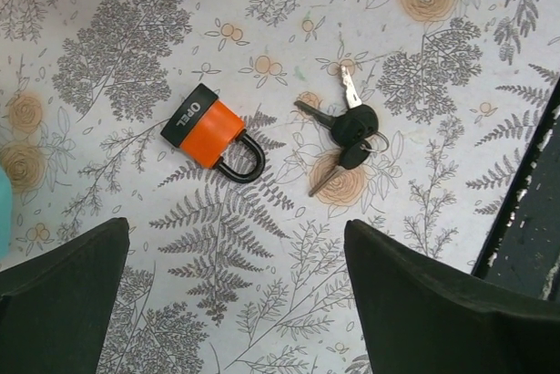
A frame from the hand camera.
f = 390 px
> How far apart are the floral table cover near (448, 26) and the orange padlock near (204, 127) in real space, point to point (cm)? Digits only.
18.9
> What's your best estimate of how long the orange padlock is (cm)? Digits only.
7.1
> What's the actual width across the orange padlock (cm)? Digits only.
4.1
